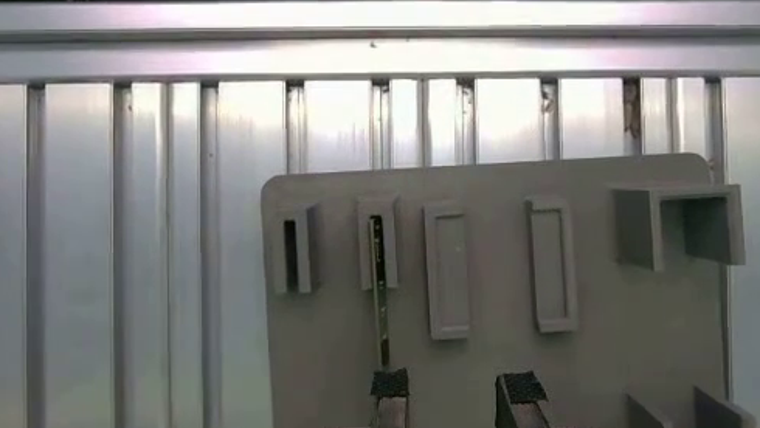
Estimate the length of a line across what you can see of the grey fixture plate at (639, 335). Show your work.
Actual span: about 20.8 cm
Edges: (270, 356), (722, 332)
Span in pixels = sqrt((722 - 270)^2 + (356 - 332)^2) = 453 px
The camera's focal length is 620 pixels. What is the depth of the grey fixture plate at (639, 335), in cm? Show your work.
Distance from the camera = focal length * actual span / span in pixels = 620 * 20.8 / 453 = 28.5 cm
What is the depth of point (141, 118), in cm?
28.3
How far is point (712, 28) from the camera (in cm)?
29.4
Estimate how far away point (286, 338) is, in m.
0.275
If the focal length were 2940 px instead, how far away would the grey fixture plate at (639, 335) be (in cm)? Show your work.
Distance from the camera = focal length * actual span / span in pixels = 2940 * 20.8 / 453 = 135.0 cm
